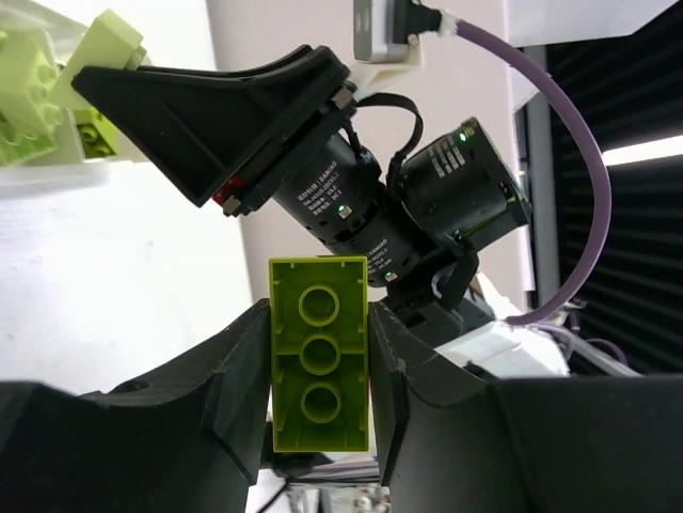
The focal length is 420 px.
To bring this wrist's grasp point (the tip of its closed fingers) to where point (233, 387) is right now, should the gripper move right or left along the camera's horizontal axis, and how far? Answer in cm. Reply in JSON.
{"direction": "left", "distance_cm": 1.7}

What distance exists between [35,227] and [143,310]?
0.470 feet

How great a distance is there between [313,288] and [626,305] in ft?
12.585

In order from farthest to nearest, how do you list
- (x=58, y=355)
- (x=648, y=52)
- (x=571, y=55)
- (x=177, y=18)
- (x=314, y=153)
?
(x=571, y=55) > (x=648, y=52) > (x=177, y=18) > (x=58, y=355) > (x=314, y=153)

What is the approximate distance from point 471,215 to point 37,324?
0.944 ft

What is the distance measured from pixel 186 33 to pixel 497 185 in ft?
1.895

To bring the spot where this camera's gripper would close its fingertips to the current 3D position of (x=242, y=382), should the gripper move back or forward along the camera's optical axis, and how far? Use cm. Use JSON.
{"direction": "back", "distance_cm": 5.5}

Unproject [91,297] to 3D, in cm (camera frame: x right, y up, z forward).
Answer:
(-20.2, -2.8, 33.1)

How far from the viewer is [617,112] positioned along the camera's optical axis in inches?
118.78

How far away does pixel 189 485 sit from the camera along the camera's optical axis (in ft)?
0.218

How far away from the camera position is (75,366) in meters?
0.304

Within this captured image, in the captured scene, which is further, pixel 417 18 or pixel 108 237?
pixel 108 237

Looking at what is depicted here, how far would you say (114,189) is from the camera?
38.2 cm

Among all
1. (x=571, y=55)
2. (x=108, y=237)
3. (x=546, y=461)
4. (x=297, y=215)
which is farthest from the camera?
(x=571, y=55)

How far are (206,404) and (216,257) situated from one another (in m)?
0.589

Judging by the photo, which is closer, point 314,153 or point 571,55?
point 314,153

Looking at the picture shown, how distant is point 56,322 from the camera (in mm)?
290

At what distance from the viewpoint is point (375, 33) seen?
213 mm

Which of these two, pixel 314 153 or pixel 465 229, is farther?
pixel 465 229

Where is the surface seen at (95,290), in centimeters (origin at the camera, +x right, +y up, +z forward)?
(-20.3, -2.3, 33.8)

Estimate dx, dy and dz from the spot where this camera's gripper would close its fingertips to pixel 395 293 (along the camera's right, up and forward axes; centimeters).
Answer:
(4.1, -0.5, 13.8)

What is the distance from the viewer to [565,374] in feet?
1.357

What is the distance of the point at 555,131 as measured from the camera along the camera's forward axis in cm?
375.2

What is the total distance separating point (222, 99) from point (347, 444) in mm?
162

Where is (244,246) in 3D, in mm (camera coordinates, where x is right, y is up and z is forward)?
(-196, 32, 827)

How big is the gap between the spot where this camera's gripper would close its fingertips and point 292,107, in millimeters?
104

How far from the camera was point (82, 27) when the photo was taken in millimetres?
268
